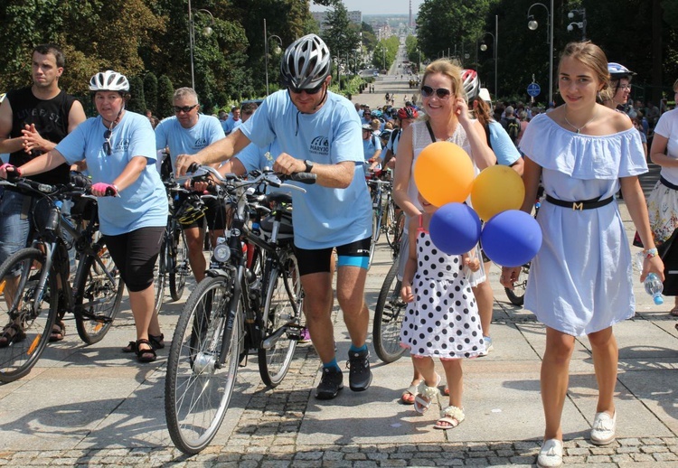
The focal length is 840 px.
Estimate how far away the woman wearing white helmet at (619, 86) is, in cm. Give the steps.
Endpoints: (622, 64), (612, 107)
Physical span ≈ 34.1 cm
Apparent span = √((622 - 612)² + (107 - 64)²) = 44 px
Distance = focal length · physical span / apparent span = 840 · 34.1 / 44 = 651.0 cm
